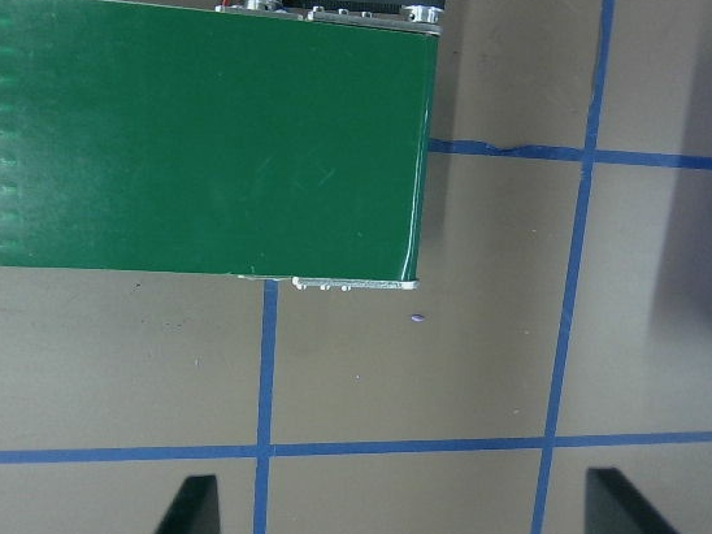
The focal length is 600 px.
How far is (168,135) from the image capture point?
13.26 inches

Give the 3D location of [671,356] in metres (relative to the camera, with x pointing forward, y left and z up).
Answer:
(0.509, -0.267, -0.076)

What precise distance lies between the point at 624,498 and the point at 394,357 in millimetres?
339

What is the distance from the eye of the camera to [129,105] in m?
0.331

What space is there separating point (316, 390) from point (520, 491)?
202mm

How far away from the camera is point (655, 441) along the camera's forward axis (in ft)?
1.723

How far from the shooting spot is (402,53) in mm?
349

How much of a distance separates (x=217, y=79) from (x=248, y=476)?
29.7cm

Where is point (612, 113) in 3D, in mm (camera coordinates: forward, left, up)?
(454, -194, 116)

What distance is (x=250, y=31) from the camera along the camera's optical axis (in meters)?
0.332

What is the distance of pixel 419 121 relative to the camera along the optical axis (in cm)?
35.9

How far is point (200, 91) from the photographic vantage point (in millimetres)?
335

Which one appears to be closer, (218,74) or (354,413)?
(218,74)

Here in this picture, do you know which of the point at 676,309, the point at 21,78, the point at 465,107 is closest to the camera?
the point at 21,78

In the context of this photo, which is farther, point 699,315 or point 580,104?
point 699,315

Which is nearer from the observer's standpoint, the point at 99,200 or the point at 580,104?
the point at 99,200

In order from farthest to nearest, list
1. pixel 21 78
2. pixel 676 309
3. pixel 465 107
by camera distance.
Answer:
pixel 676 309 > pixel 465 107 > pixel 21 78

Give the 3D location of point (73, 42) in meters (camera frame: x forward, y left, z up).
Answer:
(0.320, 0.152, 0.121)

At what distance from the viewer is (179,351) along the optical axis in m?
0.436

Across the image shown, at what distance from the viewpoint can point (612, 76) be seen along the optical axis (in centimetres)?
44.8

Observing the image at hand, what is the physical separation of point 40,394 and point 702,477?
557 mm

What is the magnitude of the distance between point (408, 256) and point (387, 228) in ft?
0.074

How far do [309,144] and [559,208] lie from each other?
0.711 feet
